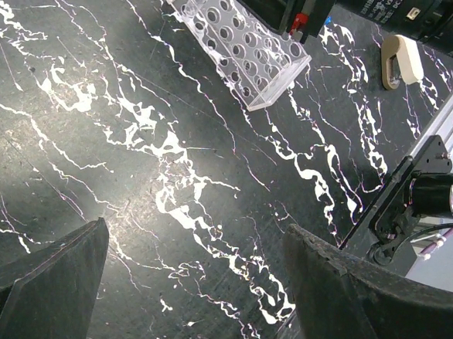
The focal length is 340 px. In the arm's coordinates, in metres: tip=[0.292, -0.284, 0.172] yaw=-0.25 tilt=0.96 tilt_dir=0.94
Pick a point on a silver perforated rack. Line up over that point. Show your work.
Silver perforated rack: at (262, 59)
Spot straight below the gripper: (109, 207)
Gap right in the image ≈ 0.157 m
Gap up in the image ≈ 0.152 m
Image right, in the arm's axes = (cos(yaw), sin(yaw)) = (cos(-0.25), sin(-0.25)) = (0.969, -0.247)
Image up, in the arm's axes = (-sin(yaw), cos(yaw)) = (0.247, 0.969)
Move = gap right × image right + gap up × image up = 0.157 × (0.969, -0.247) + 0.152 × (0.247, 0.969) = (0.190, 0.109) m
Target = tip + move = (0.292, -0.284) + (0.190, 0.109) = (0.482, -0.175) m
Distance to move = √(0.190² + 0.109²) = 0.219 m
Lined up before the move (within 0.02 m)? 0.219 ≥ 0.02, so no
